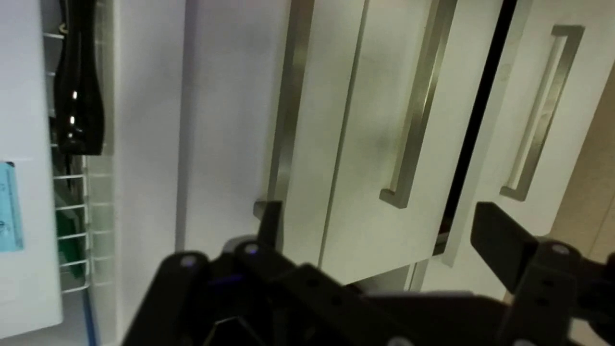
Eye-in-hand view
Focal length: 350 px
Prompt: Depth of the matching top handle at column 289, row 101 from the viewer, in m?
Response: 0.27 m

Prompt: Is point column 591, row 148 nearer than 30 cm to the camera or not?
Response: nope

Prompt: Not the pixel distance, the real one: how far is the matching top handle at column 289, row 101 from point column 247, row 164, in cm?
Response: 6 cm

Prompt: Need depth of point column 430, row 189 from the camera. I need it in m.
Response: 0.47 m

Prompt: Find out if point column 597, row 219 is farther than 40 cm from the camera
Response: yep

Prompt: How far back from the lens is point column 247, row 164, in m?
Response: 0.29 m

